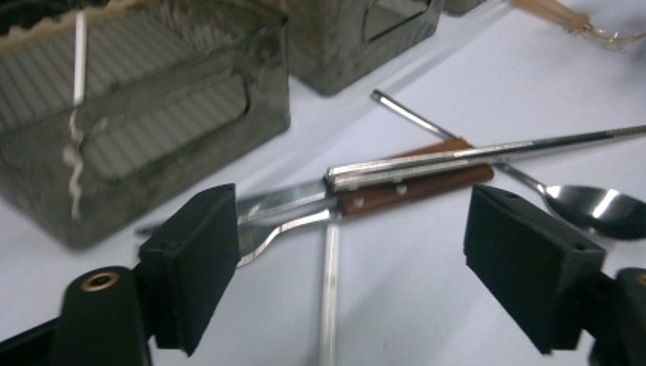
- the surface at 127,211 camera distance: 176mm
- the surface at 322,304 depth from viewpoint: 160mm
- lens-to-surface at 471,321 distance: 156mm
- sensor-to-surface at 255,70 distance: 181mm
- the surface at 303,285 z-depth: 166mm
